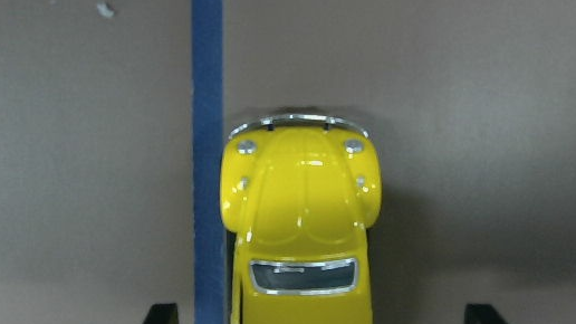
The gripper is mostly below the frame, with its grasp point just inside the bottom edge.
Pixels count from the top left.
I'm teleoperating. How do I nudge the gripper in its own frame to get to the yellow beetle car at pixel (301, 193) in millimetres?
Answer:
left by 6; up by 43; back by 12
